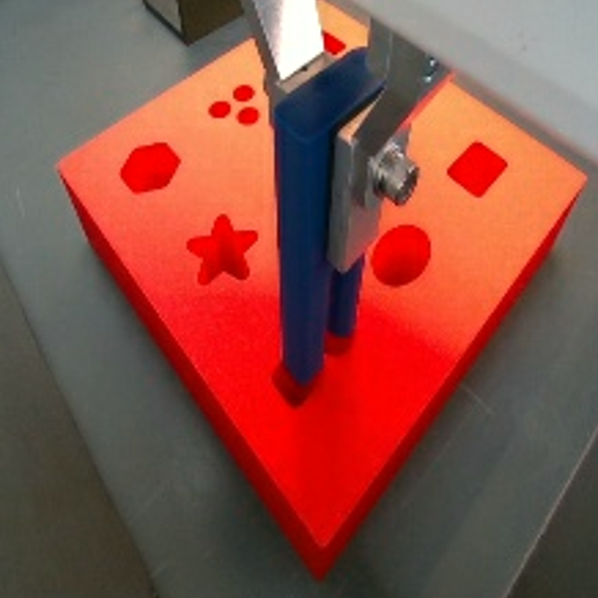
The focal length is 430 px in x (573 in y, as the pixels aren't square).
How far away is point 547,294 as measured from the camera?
0.913 ft

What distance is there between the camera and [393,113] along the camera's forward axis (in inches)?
4.07

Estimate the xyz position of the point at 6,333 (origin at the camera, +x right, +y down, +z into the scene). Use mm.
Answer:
(-166, 15, 242)

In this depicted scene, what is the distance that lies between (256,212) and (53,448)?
0.139m

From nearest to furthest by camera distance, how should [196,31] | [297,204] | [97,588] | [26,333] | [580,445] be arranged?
[297,204], [97,588], [580,445], [26,333], [196,31]

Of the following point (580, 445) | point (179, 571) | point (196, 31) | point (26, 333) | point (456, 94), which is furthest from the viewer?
point (196, 31)

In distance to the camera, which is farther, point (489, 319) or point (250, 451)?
point (489, 319)

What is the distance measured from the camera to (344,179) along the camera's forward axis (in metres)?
0.118

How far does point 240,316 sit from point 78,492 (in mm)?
100

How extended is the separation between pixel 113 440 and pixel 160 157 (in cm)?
13.4

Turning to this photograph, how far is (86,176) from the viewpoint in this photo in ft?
0.839

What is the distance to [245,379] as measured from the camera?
0.195 m

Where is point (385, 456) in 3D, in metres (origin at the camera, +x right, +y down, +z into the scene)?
(0.036, 0.049, 0.178)

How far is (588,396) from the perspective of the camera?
245mm

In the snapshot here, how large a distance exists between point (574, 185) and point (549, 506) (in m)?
0.141

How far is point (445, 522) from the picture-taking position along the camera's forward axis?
213 mm

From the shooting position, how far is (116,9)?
450mm

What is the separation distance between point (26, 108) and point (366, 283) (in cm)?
33.4

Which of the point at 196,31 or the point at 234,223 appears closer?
the point at 234,223

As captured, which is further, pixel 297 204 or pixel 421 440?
pixel 421 440

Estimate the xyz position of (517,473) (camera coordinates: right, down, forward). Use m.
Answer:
(0.115, 0.069, 0.224)

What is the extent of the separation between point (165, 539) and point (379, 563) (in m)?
0.105

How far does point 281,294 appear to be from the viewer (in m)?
0.160
